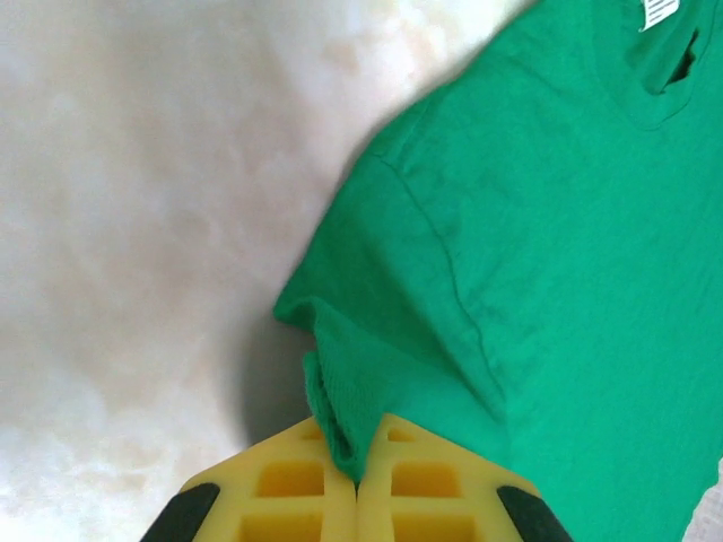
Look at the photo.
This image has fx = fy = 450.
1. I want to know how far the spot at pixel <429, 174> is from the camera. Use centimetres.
17.1 cm
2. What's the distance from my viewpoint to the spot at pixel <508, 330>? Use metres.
0.216 m
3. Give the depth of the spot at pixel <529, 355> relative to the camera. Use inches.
9.1 in
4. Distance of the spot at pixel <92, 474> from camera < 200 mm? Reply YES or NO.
YES
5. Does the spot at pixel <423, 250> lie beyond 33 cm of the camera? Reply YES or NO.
NO
